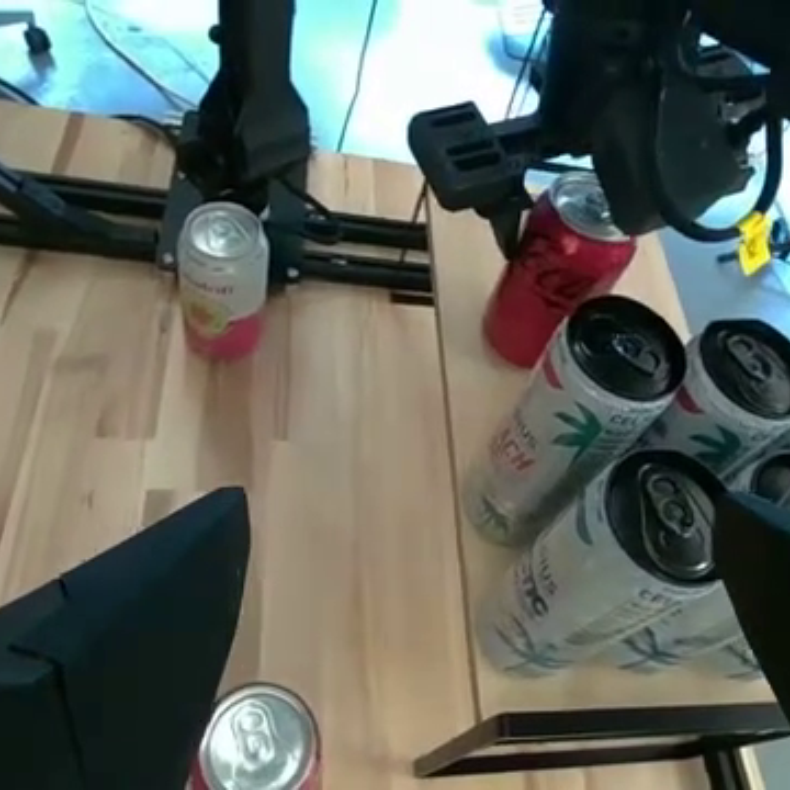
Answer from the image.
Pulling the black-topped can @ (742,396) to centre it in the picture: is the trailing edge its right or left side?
right

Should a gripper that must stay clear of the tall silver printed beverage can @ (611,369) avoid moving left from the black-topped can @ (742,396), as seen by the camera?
yes

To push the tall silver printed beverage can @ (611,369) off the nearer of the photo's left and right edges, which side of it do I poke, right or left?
left

